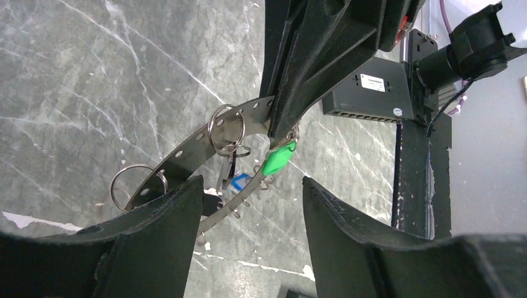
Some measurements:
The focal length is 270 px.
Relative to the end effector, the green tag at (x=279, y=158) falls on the right.
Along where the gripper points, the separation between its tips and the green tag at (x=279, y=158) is 0.039 meters.
